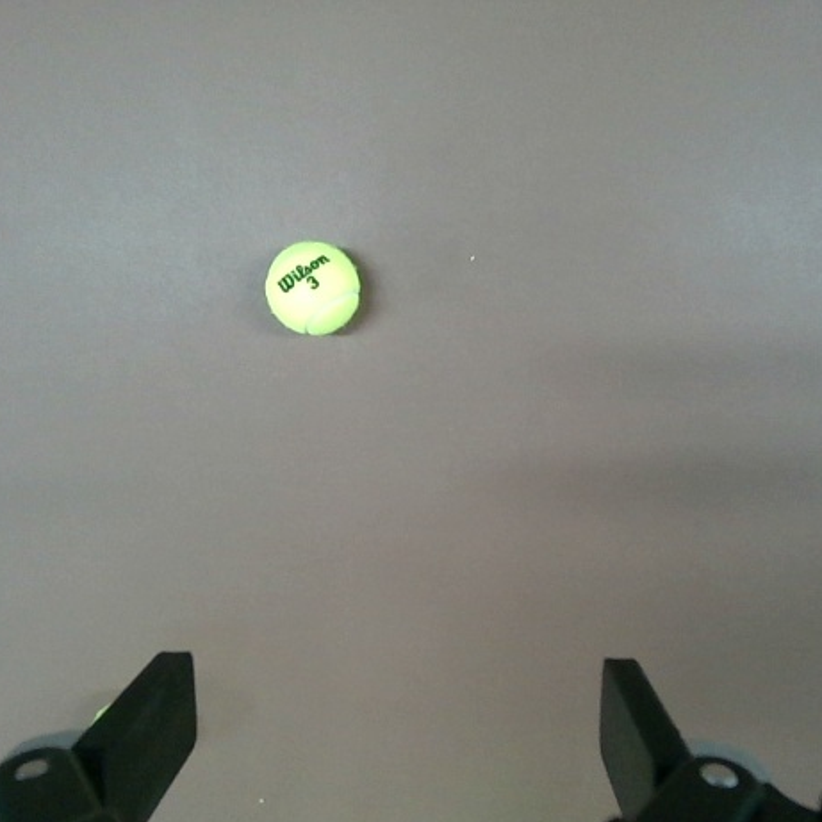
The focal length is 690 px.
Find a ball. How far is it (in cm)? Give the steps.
Pixel: (312, 277)
Opposite edges: (266, 287), (359, 287)
Size in pixels = 359 - 266 = 93 px
True size: about 6.7 cm
Distance = focal length * true size / size in pixels = 690 * 6.7 / 93 = 49.7 cm
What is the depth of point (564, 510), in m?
0.585
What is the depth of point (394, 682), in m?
0.620
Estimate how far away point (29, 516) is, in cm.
59.4
